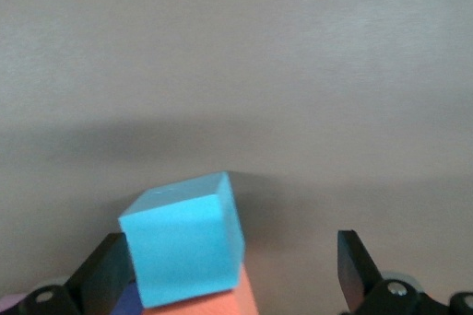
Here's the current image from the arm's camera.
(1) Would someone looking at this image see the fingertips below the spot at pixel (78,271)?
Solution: no
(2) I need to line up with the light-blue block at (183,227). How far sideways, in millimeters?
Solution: left by 32
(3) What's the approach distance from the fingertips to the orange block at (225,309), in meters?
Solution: 0.038
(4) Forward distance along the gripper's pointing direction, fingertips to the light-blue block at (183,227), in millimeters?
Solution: 40
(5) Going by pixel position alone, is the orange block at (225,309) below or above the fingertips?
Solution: below
